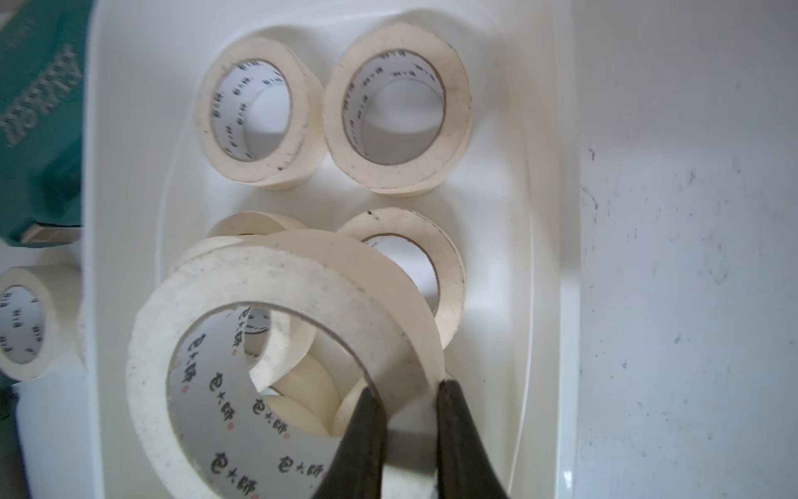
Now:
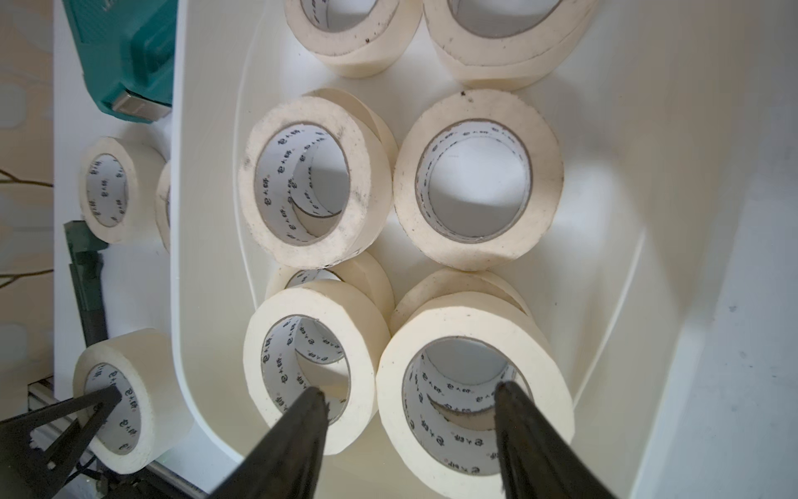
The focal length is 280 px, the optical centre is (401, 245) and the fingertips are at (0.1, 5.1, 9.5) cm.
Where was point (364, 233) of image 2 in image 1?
[292, 355]
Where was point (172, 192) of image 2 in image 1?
[87, 332]
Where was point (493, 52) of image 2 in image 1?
[390, 177]
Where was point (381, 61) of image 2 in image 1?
[297, 178]
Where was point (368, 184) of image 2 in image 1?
[287, 314]
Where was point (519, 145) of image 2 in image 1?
[424, 254]
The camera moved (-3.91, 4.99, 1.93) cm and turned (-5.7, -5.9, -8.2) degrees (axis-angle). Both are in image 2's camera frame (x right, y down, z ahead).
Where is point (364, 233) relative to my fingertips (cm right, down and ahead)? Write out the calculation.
In image 1: (292, 355)
Lens distortion: small, but non-square pixels can throw off triangulation
Depth by eye ~ 19.2 cm
Right of the camera = (x - centre x) * depth / focal length = (364 - 401) * 19.2 / 280 = -2.5 cm
Down from the camera = (y - centre y) * depth / focal length = (233 - 245) * 19.2 / 280 = -0.8 cm
Offset = (right, down, depth) - fingertips = (-2.5, -0.8, 19.2) - (0.1, 5.1, 9.5) = (-2.6, -5.9, 9.7) cm
If I closed now, would that point be between the fingertips? no
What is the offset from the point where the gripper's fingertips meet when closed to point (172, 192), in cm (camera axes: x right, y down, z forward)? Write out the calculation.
In image 1: (87, 332)
Lens distortion: small, but non-square pixels can throw off triangulation
Depth by eye ~ 21.5 cm
Right of the camera ~ -17.7 cm
Down from the camera ~ -3.8 cm
Offset = (right, down, depth) - fingertips = (-17.7, -3.8, 21.5) - (0.1, 5.1, 9.5) = (-17.8, -8.9, 12.0) cm
If I closed now, would that point be between the fingertips? no
